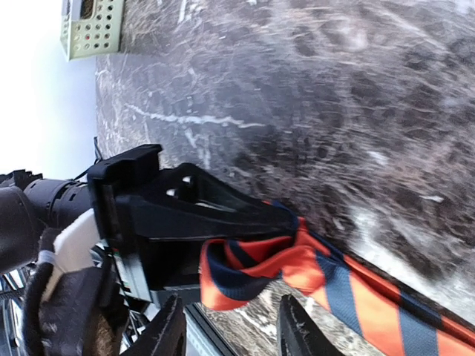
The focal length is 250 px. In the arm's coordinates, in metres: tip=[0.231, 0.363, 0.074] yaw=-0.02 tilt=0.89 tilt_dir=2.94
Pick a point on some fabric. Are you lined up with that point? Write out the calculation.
Fabric: at (238, 268)
Going straight down, the gripper lands at: (302, 262)
Offset right in the picture ≈ -0.016 m
Offset up in the picture ≈ 0.003 m
Picture right, in the arm's axes = (cos(yaw), sin(yaw)) = (cos(-0.02), sin(-0.02)) = (1.000, -0.020)
Picture up, in the arm's axes = (-sin(yaw), cos(yaw)) = (0.020, 1.000)
Move = offset right × picture right + offset up × picture up = -0.016 × (1.000, -0.020) + 0.003 × (0.020, 1.000) = (-0.016, 0.003) m
Target = tip + move = (0.231, 0.363) + (-0.016, 0.003) = (0.215, 0.366) m
Length of the move = √((-0.016)² + 0.003²) = 0.016 m
Lined up (within 0.02 m)? 0.016 < 0.02, so yes
